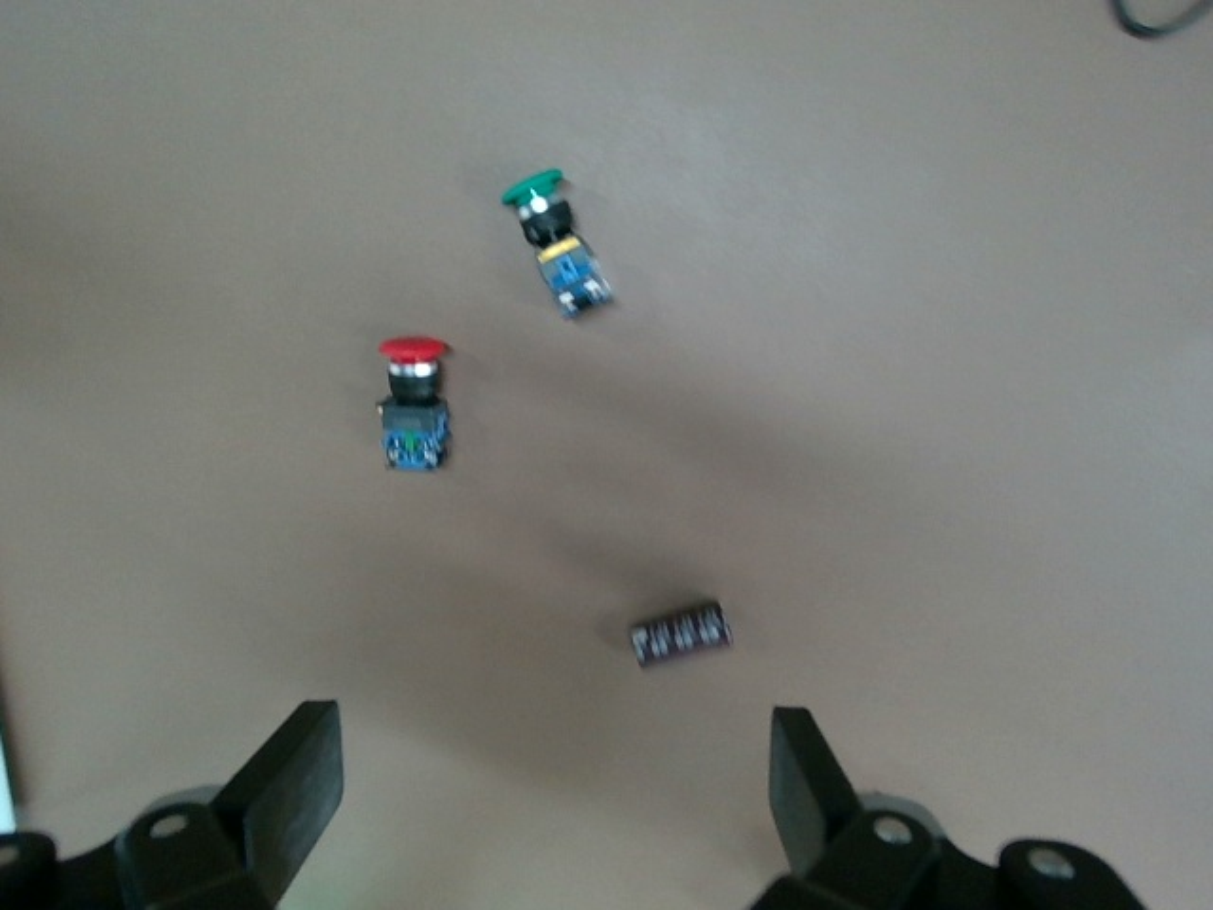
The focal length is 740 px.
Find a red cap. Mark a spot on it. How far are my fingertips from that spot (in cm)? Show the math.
Where the fingertips would meet: pixel (563, 725), depth: about 16.4 cm
Red cap: pixel (414, 349), depth: about 43.3 cm
Forward = object depth - fingertip depth = 43.3 - 16.4 = 26.9 cm
Right of the fingertips: about -10.6 cm
Down from the fingertips: about -12.4 cm
Total distance = sqrt(forward^2 + right^2 + down^2) = sqrt(26.9^2 + (-10.6)^2 + (-12.4)^2) = 31.5 cm
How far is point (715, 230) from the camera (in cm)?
42.8
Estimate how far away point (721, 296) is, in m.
0.437
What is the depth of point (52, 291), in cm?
46.8
